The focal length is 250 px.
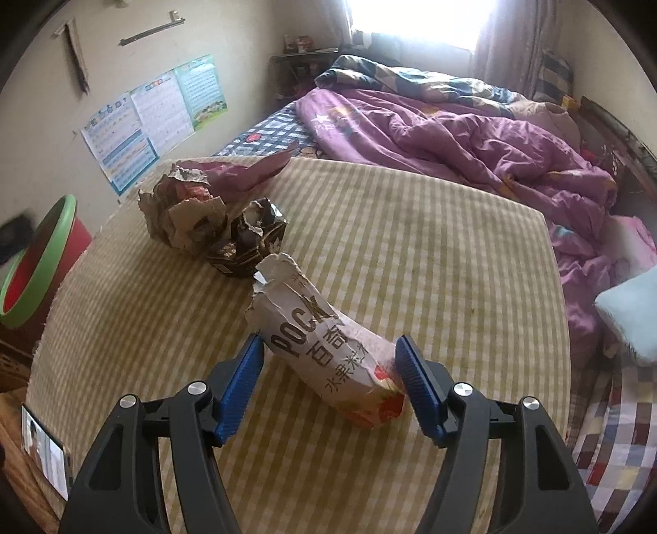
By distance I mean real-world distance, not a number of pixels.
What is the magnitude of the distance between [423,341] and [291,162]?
22.5cm

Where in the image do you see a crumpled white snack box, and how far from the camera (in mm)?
(329, 349), 107 mm

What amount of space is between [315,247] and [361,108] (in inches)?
47.03

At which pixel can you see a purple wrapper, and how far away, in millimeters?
(246,175), 208 millimeters

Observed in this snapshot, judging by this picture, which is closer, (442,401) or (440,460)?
(442,401)

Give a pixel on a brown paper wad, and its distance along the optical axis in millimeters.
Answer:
(185,218), 160 millimeters

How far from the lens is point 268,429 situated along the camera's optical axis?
12.1 centimetres

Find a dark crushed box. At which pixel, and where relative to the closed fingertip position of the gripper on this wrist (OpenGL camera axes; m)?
(251,242), offset (-0.050, 0.058, -0.024)

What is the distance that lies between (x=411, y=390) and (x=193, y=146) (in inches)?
83.26

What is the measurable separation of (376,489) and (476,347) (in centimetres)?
10.4

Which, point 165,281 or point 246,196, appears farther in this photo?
point 246,196

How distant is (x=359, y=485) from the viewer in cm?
10.0

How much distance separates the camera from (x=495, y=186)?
0.640m

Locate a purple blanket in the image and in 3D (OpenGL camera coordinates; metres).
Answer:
(452, 136), at (0.405, 0.464, -0.666)

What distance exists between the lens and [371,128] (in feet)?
2.941

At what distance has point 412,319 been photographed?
15.2 cm

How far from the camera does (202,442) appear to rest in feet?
0.166

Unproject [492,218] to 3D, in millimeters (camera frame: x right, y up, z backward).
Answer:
(151, 54, -194)

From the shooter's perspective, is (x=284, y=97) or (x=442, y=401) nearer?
(x=442, y=401)

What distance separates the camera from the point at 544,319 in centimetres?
13.7

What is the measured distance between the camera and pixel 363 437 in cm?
11.5

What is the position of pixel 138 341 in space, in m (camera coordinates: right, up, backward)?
(-0.151, -0.051, -0.153)
